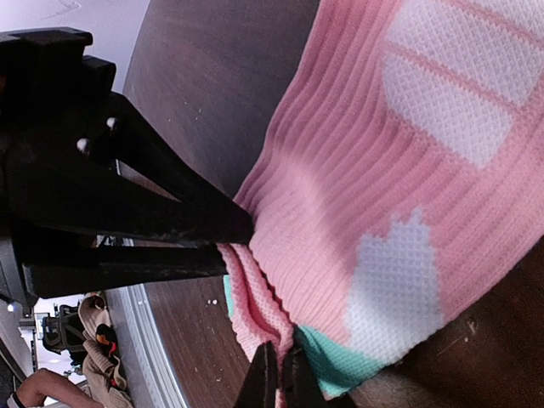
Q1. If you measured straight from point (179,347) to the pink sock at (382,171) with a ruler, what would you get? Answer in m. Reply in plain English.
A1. The segment joining point (179,347) and the pink sock at (382,171) has a length of 0.198 m.

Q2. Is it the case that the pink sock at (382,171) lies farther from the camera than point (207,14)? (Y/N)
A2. N

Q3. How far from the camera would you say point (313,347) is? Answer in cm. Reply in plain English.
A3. The distance between the lens and point (313,347) is 7.5 cm.

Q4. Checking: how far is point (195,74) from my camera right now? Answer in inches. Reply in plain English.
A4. The distance from the camera to point (195,74) is 6.9 in.

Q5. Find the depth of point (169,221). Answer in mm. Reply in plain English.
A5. Along the camera's viewing axis, point (169,221) is 80 mm out.

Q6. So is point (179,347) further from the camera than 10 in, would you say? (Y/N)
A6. N

